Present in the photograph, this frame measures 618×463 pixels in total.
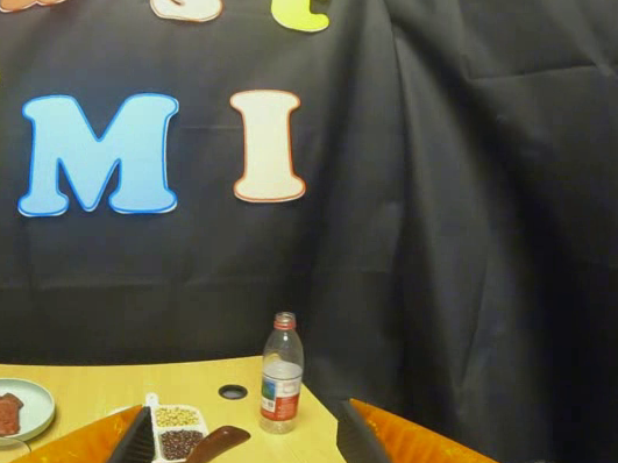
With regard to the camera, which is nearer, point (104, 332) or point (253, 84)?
point (104, 332)

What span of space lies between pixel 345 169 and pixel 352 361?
52.9cm

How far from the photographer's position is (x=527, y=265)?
0.63 metres

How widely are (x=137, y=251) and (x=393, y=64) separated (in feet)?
2.88

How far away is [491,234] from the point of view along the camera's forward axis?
27.72 inches

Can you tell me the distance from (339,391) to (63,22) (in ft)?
4.07

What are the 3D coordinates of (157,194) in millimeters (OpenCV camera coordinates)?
(-319, -92, 748)

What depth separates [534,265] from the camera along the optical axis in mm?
616

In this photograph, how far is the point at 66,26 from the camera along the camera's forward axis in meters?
0.63

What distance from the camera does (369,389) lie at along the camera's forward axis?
0.82 m

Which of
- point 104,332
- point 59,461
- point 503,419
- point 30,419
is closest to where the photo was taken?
point 59,461

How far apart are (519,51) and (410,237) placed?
22.13 inches

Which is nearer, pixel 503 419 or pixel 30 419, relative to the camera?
pixel 30 419

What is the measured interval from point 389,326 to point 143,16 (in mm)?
1033

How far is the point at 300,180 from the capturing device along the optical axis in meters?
0.89

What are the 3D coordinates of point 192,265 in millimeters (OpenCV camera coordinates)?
(-252, 85, 785)

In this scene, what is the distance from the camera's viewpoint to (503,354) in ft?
2.02

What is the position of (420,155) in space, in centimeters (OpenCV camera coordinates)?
(26.8, -20.2, 84.0)

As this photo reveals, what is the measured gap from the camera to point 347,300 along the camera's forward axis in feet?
2.87

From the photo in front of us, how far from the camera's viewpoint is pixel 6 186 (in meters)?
0.60

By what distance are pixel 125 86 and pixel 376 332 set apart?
860 millimetres

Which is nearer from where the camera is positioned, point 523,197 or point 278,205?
point 523,197

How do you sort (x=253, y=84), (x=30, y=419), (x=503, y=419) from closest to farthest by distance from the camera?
(x=30, y=419) < (x=503, y=419) < (x=253, y=84)
